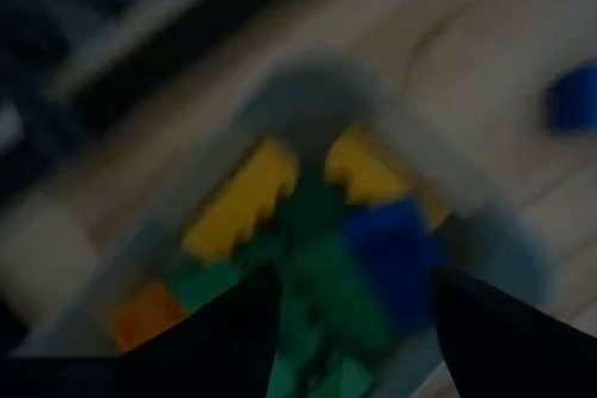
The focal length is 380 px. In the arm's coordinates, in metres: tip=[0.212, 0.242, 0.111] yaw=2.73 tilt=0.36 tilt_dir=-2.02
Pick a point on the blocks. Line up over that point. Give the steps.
Blocks: at (335, 237)
Where the gripper would land: (345, 258)
Offset right in the picture ~ -0.004 m
Offset up in the picture ~ 0.010 m
Picture right, in the arm's axes = (cos(yaw), sin(yaw)) = (cos(2.73), sin(2.73)) = (-0.916, 0.400)
Picture up, in the arm's axes = (-sin(yaw), cos(yaw)) = (-0.400, -0.916)
Move = offset right * picture right + offset up * picture up = -0.004 * (-0.916, 0.400) + 0.010 * (-0.400, -0.916) = (0.000, -0.011) m
Target = tip + move = (0.212, 0.242) + (0.000, -0.011) = (0.212, 0.231) m
Length of the move = sqrt(0.000**2 + (-0.011)**2) = 0.011 m
Lined up already (within 0.02 m)? 0.011 < 0.02, so yes
